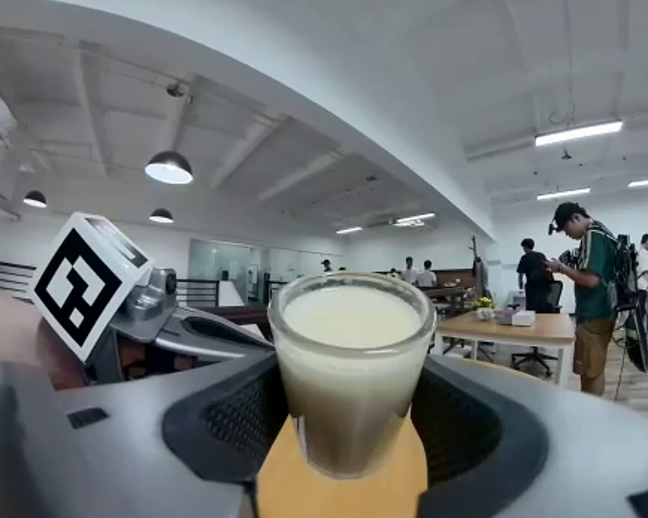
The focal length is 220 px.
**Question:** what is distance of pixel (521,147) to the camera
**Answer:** About 2.8 meters.

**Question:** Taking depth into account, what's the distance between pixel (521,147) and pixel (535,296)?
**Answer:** About 2.7 meters.

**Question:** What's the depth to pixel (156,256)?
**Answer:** About 5.6 meters.

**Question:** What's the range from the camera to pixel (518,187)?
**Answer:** About 4.2 meters.

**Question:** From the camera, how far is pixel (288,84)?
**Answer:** About 1.1 meters.

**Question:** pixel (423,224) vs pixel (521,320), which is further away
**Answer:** Pixel (423,224).

